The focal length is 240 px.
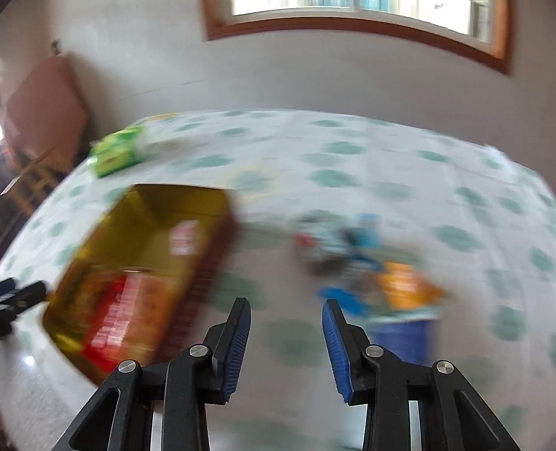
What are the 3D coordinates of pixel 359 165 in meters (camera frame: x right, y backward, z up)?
(0.129, -0.368, 0.097)

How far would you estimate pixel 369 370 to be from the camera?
0.066 metres

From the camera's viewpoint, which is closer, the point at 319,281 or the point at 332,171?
the point at 319,281

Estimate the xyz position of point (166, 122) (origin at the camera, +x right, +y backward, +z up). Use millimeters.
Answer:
(-326, -617, 306)

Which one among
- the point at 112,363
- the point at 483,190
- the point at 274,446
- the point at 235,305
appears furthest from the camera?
the point at 483,190

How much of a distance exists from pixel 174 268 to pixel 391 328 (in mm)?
231

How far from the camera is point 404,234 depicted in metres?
0.264

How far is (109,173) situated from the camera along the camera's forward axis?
44.8 cm

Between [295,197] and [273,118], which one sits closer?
[295,197]

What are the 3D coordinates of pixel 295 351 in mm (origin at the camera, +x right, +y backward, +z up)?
(15, -188, -107)

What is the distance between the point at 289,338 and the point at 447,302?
0.166 meters

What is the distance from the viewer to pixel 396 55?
0.804 meters

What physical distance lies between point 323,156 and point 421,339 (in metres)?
0.322

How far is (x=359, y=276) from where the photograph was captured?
0.696 feet

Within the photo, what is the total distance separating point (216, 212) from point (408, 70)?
43.34 inches

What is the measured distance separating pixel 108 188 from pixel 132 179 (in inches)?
2.55

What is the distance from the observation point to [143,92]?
1.345 metres

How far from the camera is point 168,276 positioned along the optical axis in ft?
0.832

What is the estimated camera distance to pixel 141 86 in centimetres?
130.9

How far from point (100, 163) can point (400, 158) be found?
2.008 ft

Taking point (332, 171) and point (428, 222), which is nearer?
point (428, 222)

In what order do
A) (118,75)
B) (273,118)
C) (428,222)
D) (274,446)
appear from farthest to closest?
(118,75) → (273,118) → (428,222) → (274,446)

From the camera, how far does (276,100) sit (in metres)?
1.168
